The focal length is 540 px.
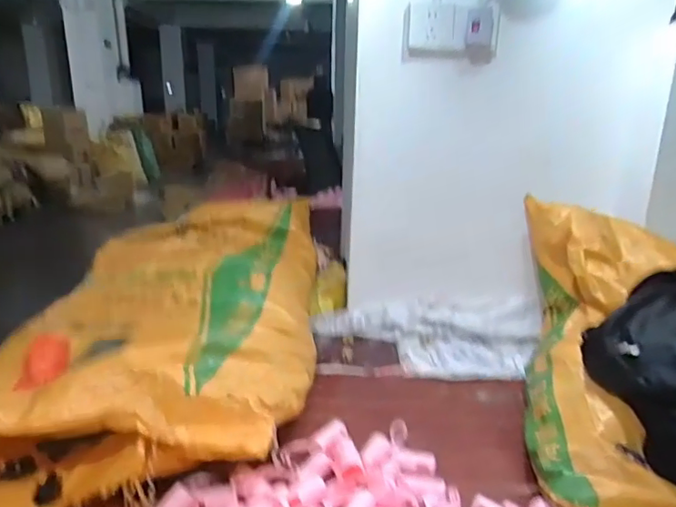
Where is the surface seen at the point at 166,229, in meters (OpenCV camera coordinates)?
(-0.407, -0.055, 1.282)

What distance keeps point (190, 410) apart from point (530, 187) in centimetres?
83.4

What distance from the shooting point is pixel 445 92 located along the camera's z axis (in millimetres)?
1134

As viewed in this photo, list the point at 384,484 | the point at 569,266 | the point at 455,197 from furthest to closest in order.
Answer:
1. the point at 455,197
2. the point at 569,266
3. the point at 384,484

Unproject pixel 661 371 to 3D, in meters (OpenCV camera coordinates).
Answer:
(0.377, 0.138, 0.626)

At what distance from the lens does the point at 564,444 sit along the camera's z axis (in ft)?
2.236

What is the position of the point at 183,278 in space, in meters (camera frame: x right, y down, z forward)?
(-0.293, 0.049, 1.019)

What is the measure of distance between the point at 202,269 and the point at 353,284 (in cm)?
36.2

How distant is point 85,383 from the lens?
0.678 meters

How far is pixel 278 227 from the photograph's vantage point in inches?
51.09

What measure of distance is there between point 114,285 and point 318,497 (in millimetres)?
622

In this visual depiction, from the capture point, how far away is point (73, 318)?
92.7 centimetres

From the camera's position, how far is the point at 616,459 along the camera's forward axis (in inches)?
25.23

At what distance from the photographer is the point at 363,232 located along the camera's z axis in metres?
1.212

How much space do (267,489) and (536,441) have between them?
362 mm

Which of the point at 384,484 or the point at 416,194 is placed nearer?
the point at 384,484

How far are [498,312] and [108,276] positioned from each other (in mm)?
833

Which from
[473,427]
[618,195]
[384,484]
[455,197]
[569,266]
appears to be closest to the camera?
[384,484]

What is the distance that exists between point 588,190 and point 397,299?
1.488ft

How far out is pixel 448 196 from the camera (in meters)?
1.203

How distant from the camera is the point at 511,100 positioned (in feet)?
3.679

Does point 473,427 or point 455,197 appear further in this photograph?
point 455,197

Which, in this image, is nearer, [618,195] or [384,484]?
[384,484]
